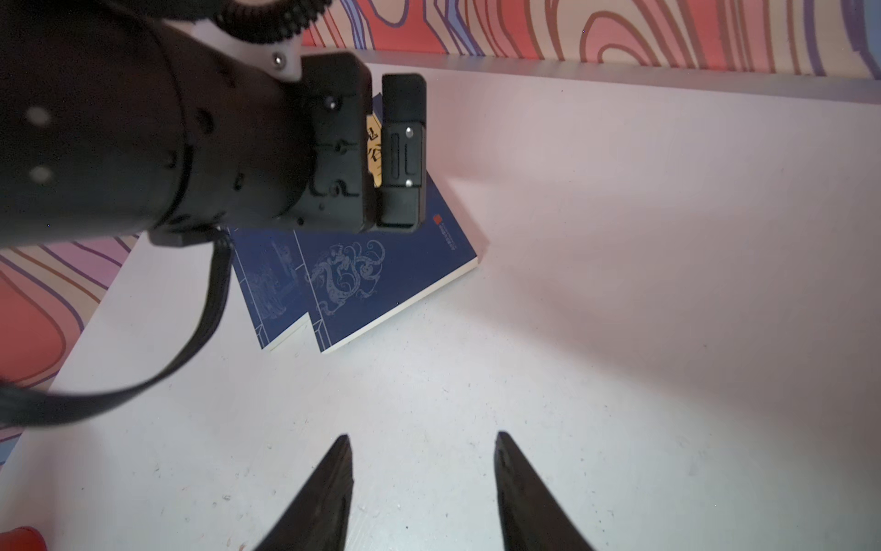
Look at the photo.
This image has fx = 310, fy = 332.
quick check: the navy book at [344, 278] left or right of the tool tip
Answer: left
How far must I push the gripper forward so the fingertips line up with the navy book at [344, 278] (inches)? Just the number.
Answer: 6.0
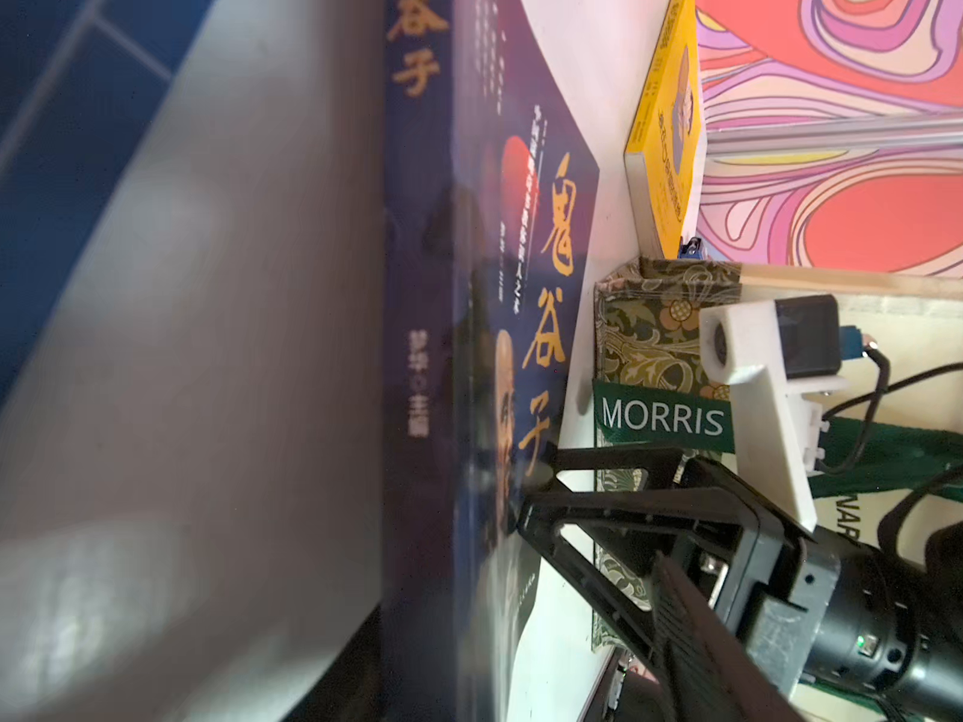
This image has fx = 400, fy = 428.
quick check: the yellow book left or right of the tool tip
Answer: right
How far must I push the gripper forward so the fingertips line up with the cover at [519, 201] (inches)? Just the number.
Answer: 3.2
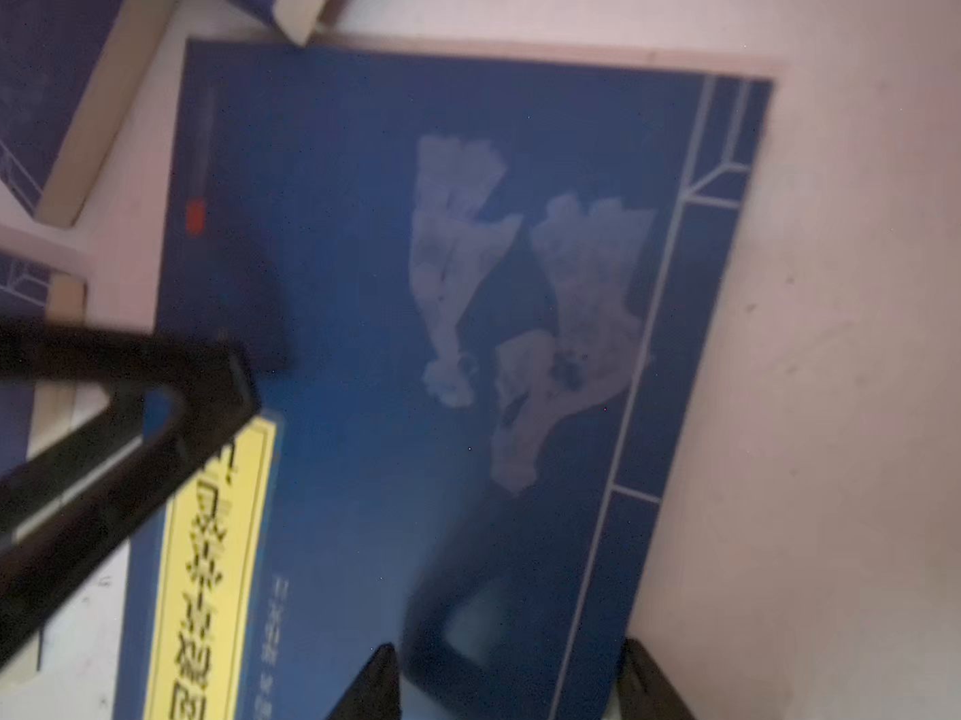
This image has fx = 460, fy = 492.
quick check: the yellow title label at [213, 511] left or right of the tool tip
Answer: left
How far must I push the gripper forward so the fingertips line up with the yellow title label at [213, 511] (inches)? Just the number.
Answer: 1.4
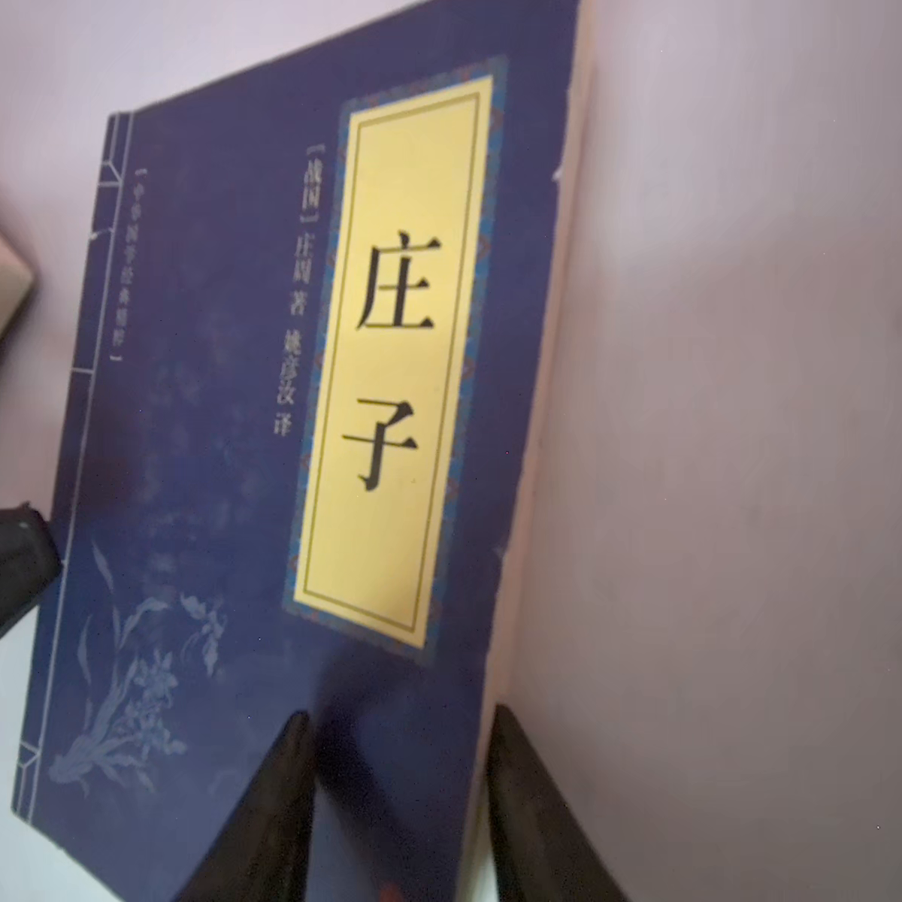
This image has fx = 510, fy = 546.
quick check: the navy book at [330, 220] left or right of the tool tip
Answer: left
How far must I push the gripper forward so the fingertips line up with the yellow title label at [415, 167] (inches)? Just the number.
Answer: 2.0
